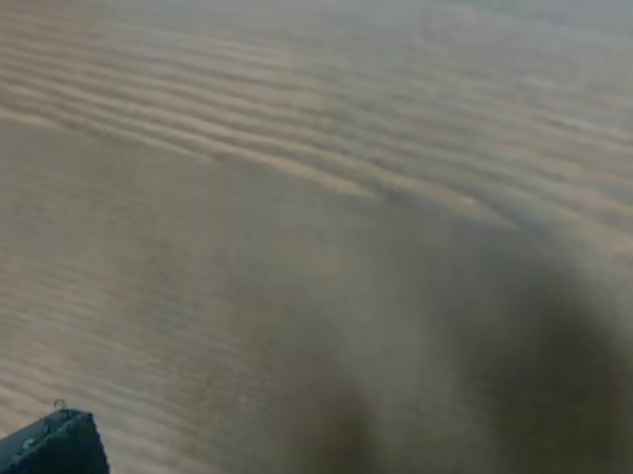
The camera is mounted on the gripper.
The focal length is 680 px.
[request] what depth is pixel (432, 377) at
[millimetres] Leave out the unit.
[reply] 243
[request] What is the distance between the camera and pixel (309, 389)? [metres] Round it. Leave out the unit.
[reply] 0.25
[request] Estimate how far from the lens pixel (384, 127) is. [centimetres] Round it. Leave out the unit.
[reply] 32
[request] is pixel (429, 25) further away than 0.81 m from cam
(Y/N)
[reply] N.
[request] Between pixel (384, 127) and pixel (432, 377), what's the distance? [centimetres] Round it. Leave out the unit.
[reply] 13
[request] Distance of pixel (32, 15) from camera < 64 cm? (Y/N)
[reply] Y.
